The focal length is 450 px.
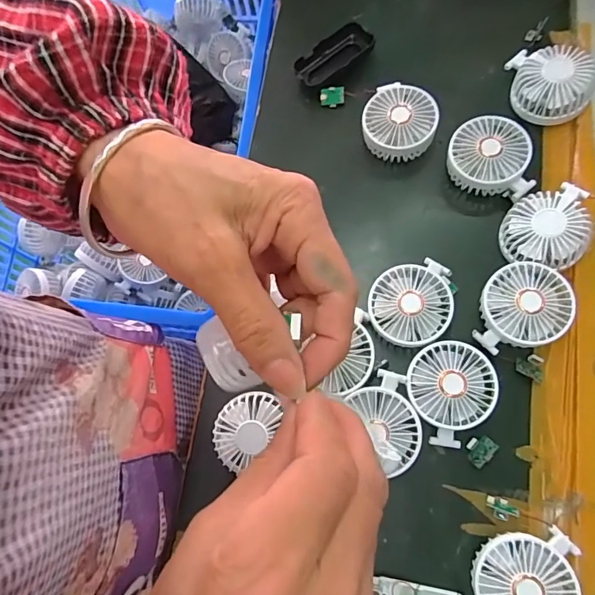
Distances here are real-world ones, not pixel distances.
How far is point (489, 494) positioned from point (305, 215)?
0.416m

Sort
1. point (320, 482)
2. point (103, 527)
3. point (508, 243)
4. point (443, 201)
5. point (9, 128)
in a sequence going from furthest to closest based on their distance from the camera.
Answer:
1. point (443, 201)
2. point (508, 243)
3. point (103, 527)
4. point (9, 128)
5. point (320, 482)

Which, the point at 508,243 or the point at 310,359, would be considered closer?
the point at 310,359

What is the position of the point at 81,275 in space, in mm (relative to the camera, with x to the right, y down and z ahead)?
(-359, -36, 752)

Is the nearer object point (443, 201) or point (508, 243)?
point (508, 243)

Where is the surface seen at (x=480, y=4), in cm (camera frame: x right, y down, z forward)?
(24.7, -39.5, 61.3)

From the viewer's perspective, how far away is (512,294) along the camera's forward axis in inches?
18.43

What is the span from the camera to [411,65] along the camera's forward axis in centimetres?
61.9

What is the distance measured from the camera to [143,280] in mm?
760

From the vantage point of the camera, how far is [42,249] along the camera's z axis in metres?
0.843

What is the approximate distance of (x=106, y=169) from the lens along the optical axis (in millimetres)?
169

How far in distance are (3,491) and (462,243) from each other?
0.490 meters

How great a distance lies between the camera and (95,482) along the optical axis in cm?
34.5

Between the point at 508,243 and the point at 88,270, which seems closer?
the point at 508,243

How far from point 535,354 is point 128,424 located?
419 mm

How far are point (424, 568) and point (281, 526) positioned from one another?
1.335 ft

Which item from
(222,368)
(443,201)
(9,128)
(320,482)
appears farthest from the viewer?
(443,201)

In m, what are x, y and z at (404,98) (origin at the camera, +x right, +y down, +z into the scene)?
(0.130, -0.240, 0.550)

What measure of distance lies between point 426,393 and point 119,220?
1.212 ft

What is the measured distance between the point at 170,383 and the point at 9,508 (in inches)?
12.43

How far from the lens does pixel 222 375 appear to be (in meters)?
0.291

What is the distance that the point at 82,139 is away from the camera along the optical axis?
0.172 meters

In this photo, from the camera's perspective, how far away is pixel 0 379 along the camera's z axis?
0.257 meters
